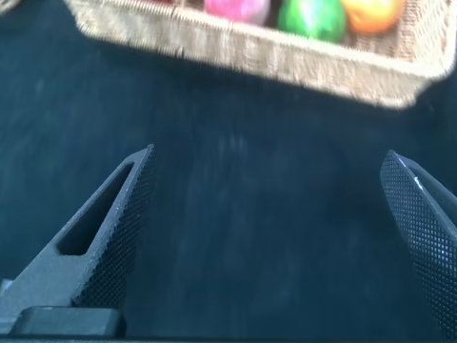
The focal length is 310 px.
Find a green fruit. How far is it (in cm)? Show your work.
Location: (310, 18)
Edges: (278, 20), (347, 20)
Span in pixels = 347 - 278 = 69 px
Physical span ≈ 7.0 cm
Distance = focal length · physical span / span in pixels = 310 · 7.0 / 69 = 31.4 cm
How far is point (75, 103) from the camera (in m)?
0.329
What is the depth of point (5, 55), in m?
0.340
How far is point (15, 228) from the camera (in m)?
0.293
